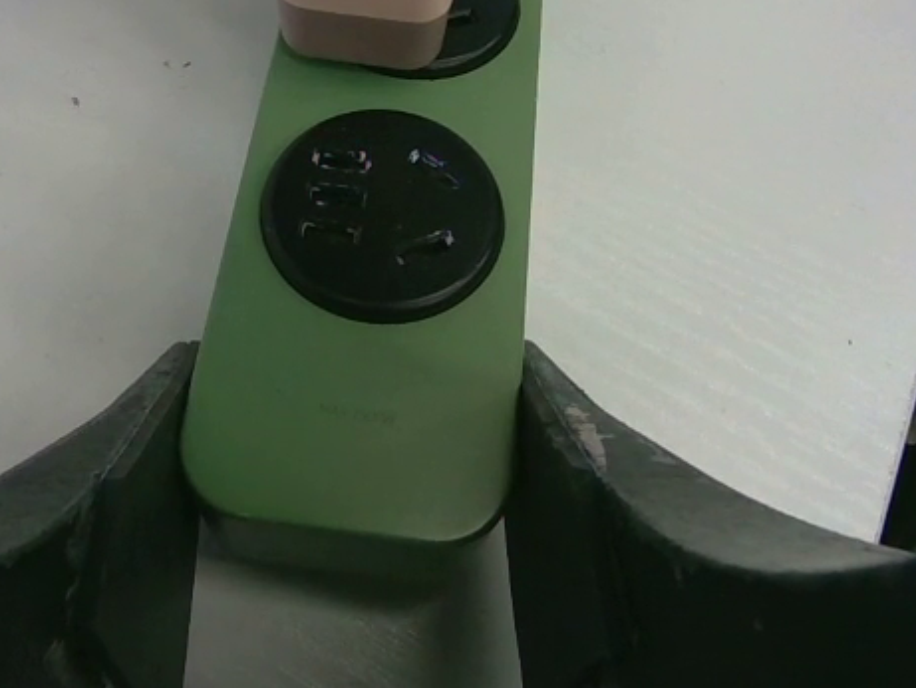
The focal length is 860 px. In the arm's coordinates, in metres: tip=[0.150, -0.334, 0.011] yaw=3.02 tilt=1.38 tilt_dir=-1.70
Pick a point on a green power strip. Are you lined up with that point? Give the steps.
Green power strip: at (346, 438)
Where the gripper would land if it went straight down: (357, 360)
Error right in the image ~ -0.002 m
Error up in the image ~ -0.022 m
Image right, in the arm's axes = (cos(yaw), sin(yaw)) = (cos(3.02), sin(3.02)) = (-0.993, 0.121)
Image up, in the arm's axes = (-sin(yaw), cos(yaw)) = (-0.121, -0.993)
Move = error right * image right + error up * image up = -0.002 * (-0.993, 0.121) + (-0.022) * (-0.121, -0.993) = (0.005, 0.022) m
Goal = tip + move = (0.150, -0.334) + (0.005, 0.022) = (0.155, -0.312) m
Length of the move = sqrt(0.005**2 + 0.022**2) = 0.023 m
Lined up (within 0.02 m)? 0.023 >= 0.02, so no
